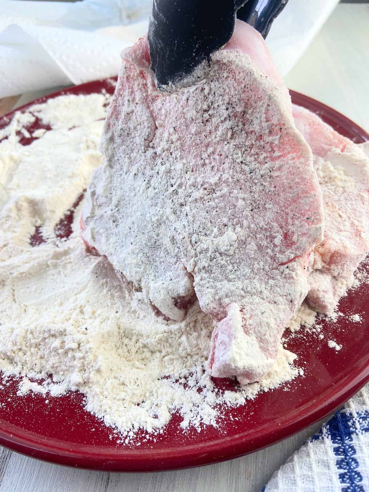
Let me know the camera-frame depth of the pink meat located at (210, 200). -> 274 millimetres
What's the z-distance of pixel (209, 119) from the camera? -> 272 millimetres
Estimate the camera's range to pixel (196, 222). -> 275 millimetres
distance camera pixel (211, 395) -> 268 millimetres
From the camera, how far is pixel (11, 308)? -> 306 millimetres
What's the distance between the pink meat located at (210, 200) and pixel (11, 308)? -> 110 millimetres
